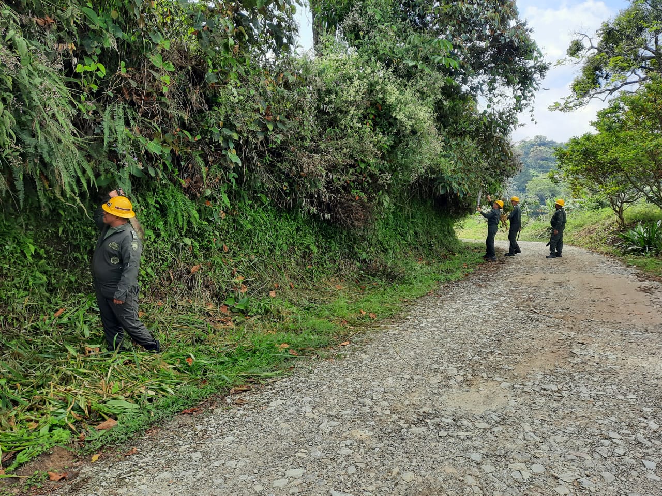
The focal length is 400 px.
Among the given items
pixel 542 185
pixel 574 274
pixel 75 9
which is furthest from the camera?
pixel 542 185

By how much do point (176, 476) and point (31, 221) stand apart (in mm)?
3455

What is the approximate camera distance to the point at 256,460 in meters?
3.09

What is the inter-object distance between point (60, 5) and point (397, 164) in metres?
6.99

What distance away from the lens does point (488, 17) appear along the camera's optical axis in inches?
436

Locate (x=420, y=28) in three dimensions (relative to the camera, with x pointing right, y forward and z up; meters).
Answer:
(2.52, 11.19, 6.19)

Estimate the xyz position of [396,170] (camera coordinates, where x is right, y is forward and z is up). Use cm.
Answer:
(160, 961, 187)

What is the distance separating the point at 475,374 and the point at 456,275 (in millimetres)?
6186

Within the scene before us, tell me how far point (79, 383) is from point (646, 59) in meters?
23.1

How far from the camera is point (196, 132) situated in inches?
232

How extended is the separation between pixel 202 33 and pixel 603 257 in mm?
14416

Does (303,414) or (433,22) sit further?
(433,22)

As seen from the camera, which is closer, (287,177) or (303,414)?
(303,414)

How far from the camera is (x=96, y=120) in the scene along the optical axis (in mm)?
4750

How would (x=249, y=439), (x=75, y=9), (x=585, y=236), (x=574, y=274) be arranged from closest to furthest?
(x=249, y=439) < (x=75, y=9) < (x=574, y=274) < (x=585, y=236)

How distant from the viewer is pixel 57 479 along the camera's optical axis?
9.42 feet

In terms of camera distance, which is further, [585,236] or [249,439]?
[585,236]

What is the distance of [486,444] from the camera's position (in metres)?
3.21

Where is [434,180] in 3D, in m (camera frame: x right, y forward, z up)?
(3.15, 12.09, 2.06)

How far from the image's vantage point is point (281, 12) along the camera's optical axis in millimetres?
5562

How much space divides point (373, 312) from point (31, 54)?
5.64 metres

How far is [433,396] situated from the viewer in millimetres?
4039

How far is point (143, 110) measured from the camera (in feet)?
17.0
